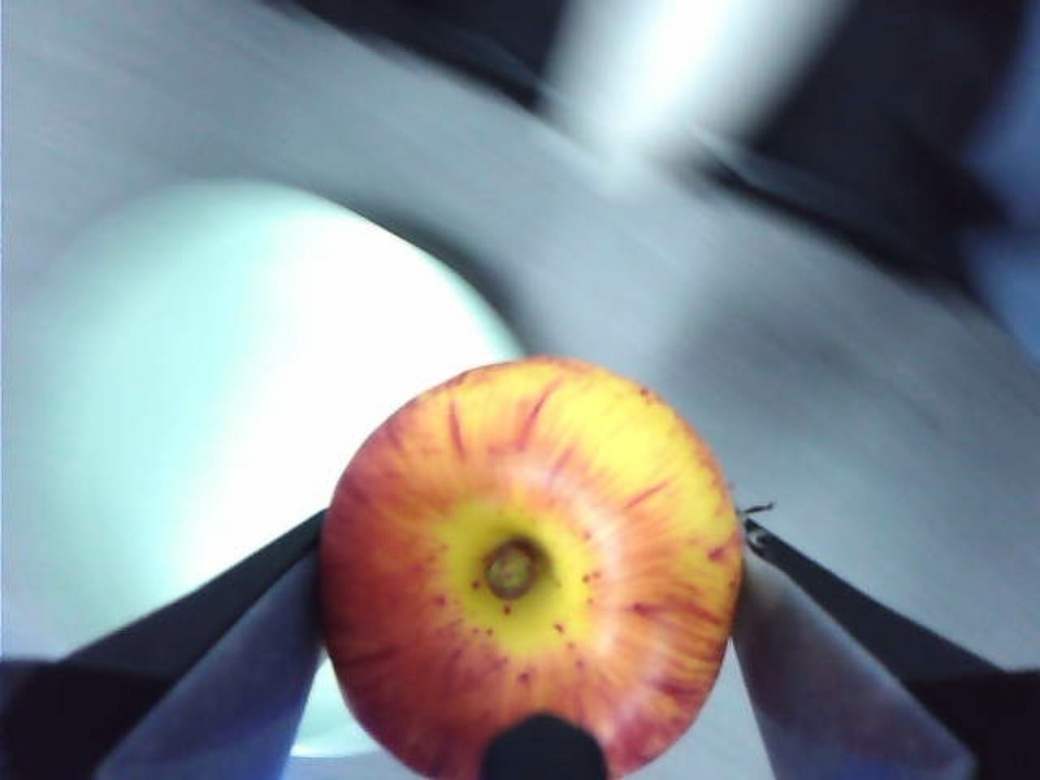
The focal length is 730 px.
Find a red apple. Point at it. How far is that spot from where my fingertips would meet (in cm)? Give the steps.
Where the fingertips would meet: pixel (532, 529), depth ~ 13.4 cm
Red apple: pixel (532, 535), depth ~ 11.4 cm
Forward = object depth - fingertip depth = 11.4 - 13.4 = -2.0 cm
Right of the fingertips ~ 0.0 cm
Down from the fingertips ~ -0.3 cm
Distance = sqrt(forward**2 + right**2 + down**2) = sqrt((-2.0)**2 + 0.0**2 + (-0.3)**2) = 2.0 cm
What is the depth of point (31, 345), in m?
0.318
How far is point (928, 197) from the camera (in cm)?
24.9
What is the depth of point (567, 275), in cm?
28.1
